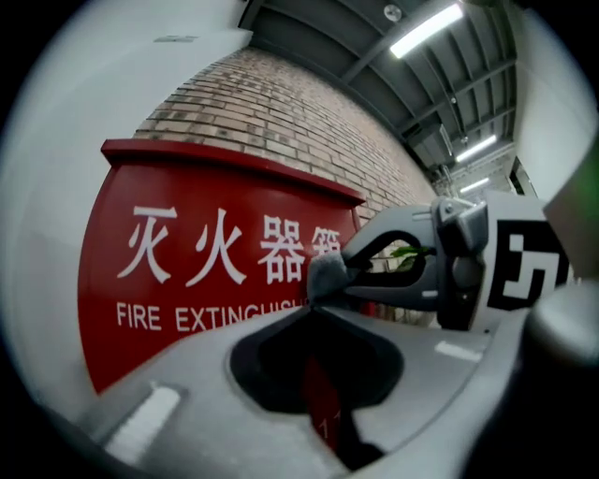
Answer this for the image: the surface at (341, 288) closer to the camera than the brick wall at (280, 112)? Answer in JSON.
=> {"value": true}
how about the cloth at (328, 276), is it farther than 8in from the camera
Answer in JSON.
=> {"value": false}
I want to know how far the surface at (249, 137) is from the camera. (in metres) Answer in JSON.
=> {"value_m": 0.39}
